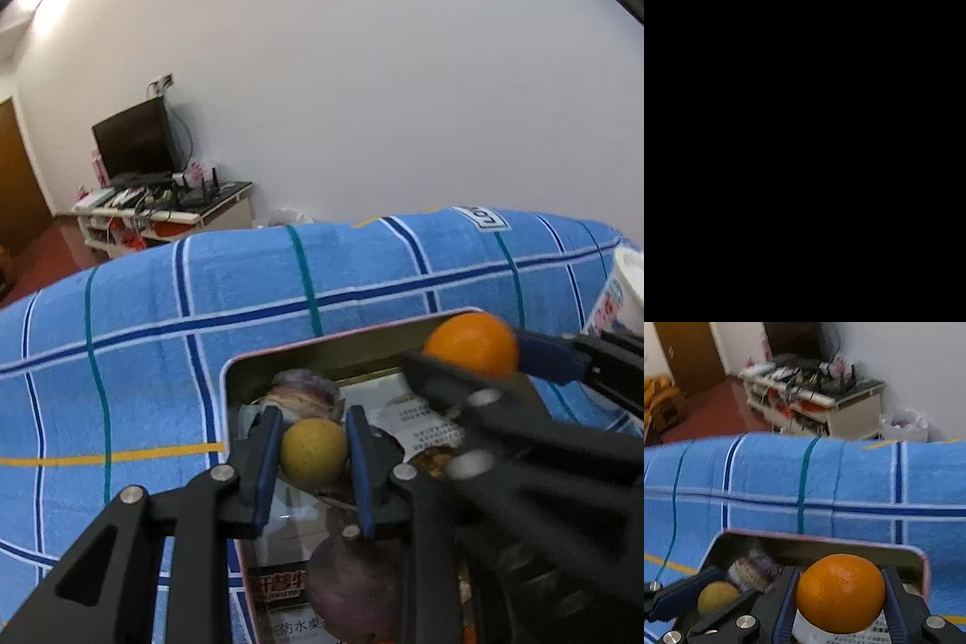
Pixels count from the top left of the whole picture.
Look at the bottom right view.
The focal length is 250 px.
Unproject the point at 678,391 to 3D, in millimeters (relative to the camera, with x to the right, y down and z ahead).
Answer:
(-1706, -1243, 2934)

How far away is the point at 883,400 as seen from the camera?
142.9 centimetres

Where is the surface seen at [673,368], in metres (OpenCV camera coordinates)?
(-2.211, -1.925, 3.489)

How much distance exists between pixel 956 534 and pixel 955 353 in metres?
1.091

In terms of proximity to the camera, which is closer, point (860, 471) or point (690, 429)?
point (860, 471)

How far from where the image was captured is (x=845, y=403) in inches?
52.21

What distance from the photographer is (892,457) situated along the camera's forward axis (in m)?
0.186

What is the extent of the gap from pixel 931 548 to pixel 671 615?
170 mm

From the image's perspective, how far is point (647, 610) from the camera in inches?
4.16

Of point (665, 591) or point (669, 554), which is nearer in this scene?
point (665, 591)

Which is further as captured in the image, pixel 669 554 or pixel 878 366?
pixel 878 366

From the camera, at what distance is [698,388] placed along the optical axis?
3872 mm

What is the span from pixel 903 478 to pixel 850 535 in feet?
0.183

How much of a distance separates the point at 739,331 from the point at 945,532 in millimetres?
3442

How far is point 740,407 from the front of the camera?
2802mm

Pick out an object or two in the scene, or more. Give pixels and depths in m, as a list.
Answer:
- blue checked towel (877, 489): 0.177 m
- metal tin (911, 555): 0.134 m

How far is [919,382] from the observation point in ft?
3.734

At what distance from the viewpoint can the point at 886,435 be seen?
1.389 meters
